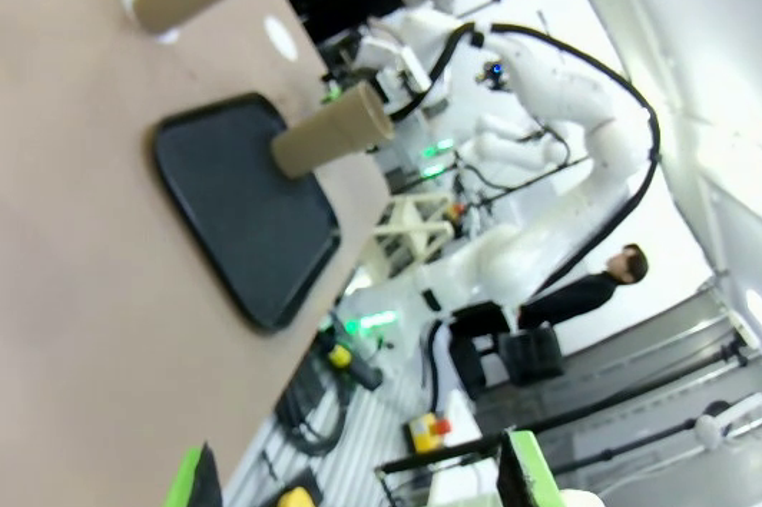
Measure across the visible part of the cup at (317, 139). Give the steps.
Physical size: about 16.7 cm
Edges: (275, 161), (382, 107)
Size in pixels = sqrt((382 - 275)^2 + (161 - 107)^2) = 120 px
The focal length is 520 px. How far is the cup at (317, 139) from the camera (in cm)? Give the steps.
Distance from the camera = focal length * physical size / size in pixels = 520 * 16.7 / 120 = 72.4 cm
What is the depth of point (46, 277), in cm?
34.9
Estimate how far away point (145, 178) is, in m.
0.48
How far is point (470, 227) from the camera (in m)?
2.62
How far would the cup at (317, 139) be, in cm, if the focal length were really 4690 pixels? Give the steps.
Distance from the camera = focal length * physical size / size in pixels = 4690 * 16.7 / 120 = 652.7 cm
